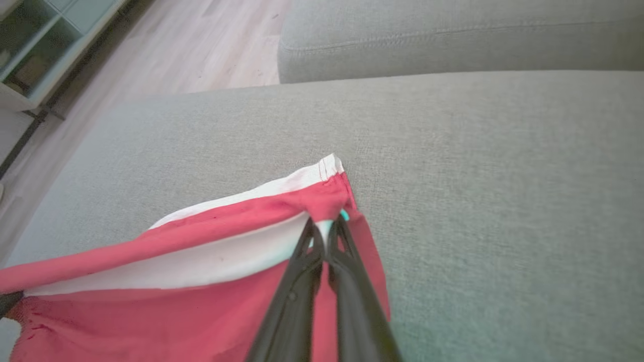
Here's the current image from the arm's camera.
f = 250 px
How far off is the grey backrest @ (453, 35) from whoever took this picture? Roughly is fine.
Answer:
Around 32 cm
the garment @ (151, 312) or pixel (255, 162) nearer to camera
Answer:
The garment @ (151, 312)
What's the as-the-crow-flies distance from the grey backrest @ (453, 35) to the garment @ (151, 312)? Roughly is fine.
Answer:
Around 44 cm
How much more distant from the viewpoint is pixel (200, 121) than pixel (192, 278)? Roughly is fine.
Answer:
Around 17 cm
